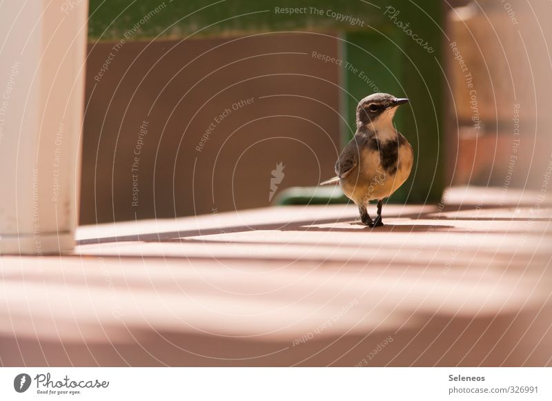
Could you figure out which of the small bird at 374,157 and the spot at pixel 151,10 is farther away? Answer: The spot at pixel 151,10.
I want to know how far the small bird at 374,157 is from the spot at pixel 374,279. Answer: Around 17.1 centimetres.
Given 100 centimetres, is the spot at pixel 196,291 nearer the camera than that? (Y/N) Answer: Y.
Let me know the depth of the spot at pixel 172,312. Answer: Around 66.1 centimetres.
